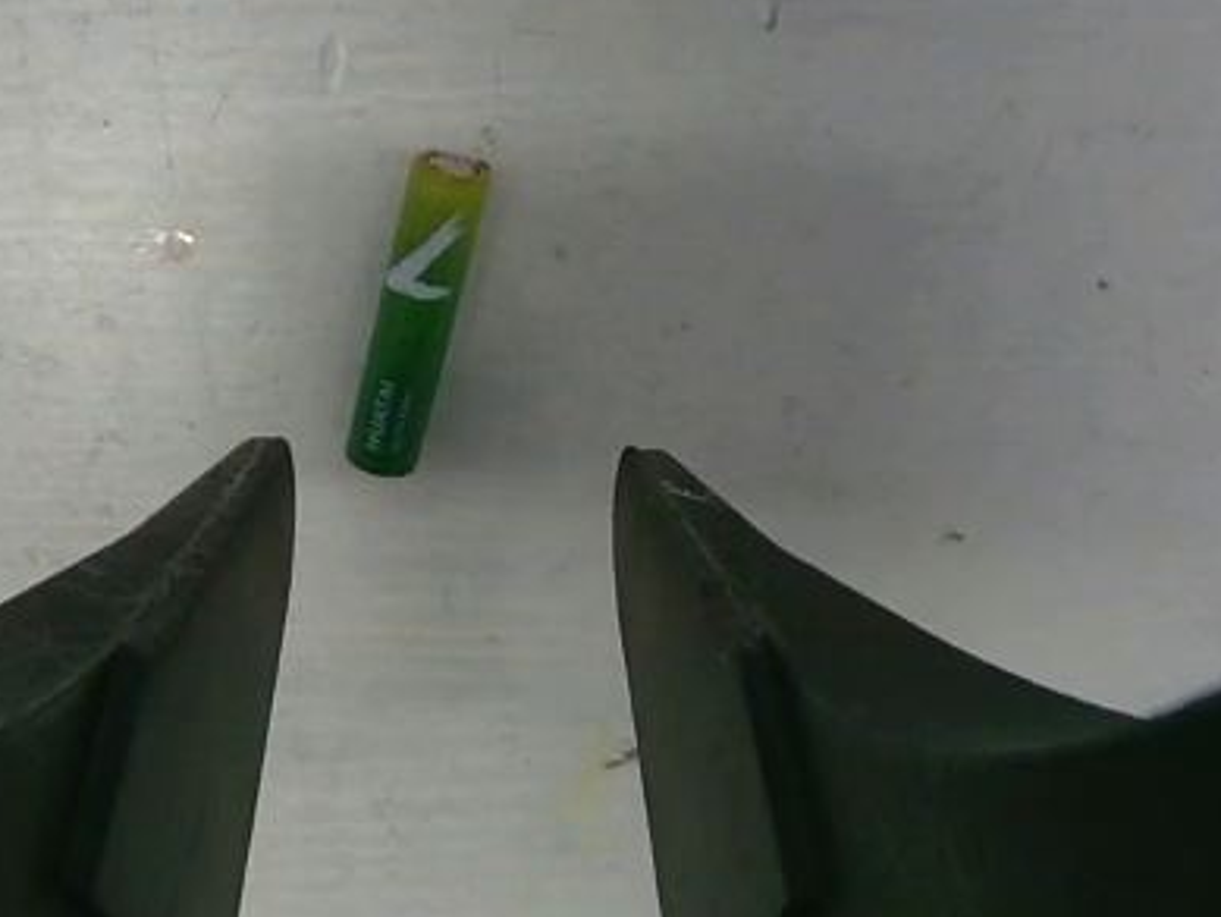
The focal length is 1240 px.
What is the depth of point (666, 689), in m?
0.112
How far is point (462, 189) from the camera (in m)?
0.155
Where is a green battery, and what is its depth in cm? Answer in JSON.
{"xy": [450, 186], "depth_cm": 15.5}
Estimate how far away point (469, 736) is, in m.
0.193
